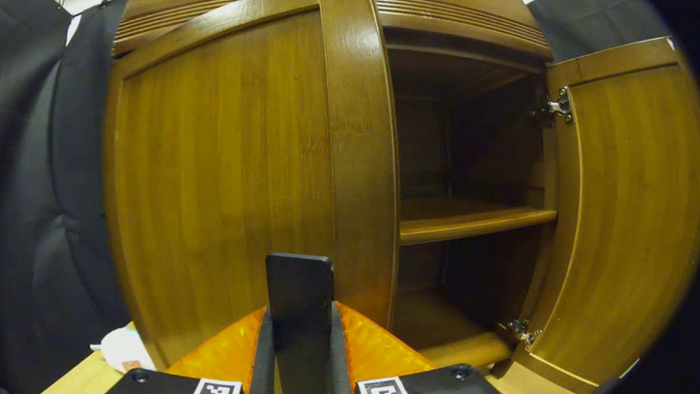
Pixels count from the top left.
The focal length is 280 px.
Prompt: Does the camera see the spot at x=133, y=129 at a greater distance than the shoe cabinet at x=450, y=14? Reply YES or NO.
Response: NO

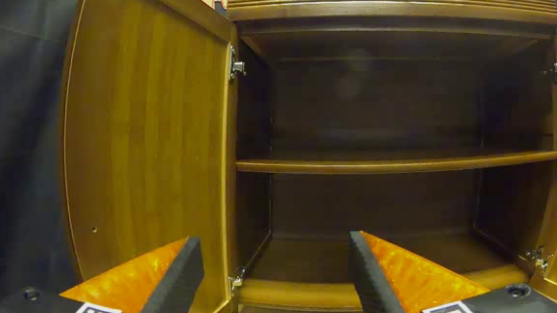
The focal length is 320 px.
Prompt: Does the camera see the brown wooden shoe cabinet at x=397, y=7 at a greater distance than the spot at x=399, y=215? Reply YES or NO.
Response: NO

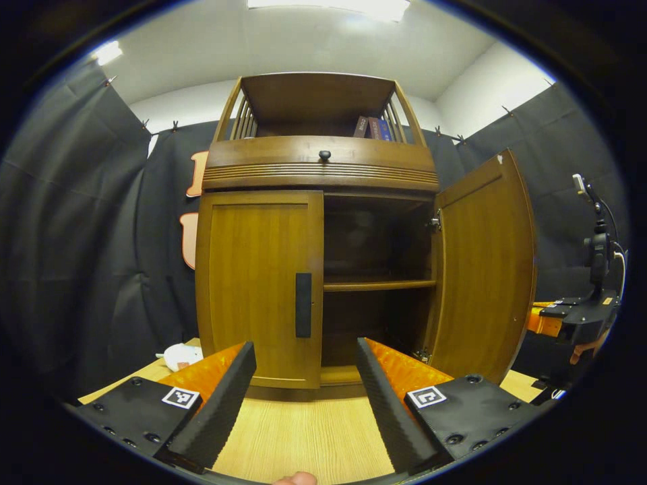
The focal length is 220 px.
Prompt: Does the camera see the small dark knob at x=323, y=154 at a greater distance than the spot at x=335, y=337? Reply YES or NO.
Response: NO

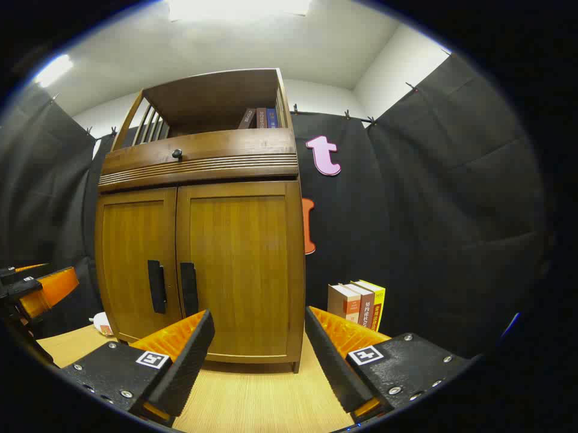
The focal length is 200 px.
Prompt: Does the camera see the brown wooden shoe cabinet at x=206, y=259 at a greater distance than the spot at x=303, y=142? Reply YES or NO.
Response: NO

